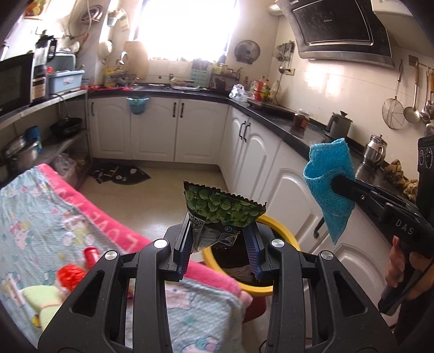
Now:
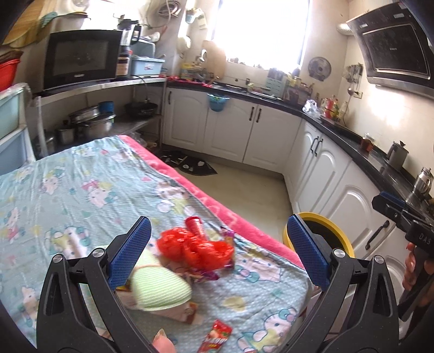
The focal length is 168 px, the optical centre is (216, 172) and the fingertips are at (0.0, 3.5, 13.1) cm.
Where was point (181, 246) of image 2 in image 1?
[71, 284]
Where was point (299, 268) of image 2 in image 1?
[214, 289]
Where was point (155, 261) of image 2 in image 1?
[56, 300]
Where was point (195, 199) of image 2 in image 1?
[94, 225]
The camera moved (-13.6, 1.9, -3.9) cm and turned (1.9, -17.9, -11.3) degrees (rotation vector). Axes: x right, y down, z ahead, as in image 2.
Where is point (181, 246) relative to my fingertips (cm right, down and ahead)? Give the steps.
In image 1: (71, 284)
Lens distortion: too large to triangulate
Depth ≈ 22.0 cm
Right of the camera ≈ -5.0 cm
Down from the camera ≈ 10.5 cm
Offset = (right, down, depth) − fingertips = (-5.0, 10.5, 22.0) − (0.0, 3.5, 13.1) = (-5.0, 7.0, 8.9) cm
Between the fingers? no
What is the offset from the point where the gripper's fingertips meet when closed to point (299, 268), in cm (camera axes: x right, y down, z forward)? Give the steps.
In image 1: (214, 289)
Lens distortion: too large to triangulate
Depth ≈ 26.2 cm
Right of the camera ≈ 16.4 cm
Down from the camera ≈ 18.8 cm
Offset = (right, down, depth) − fingertips = (16.4, 18.8, 26.2) − (0.0, 3.5, 13.1) = (16.4, 15.3, 13.1) cm
Between the fingers? no
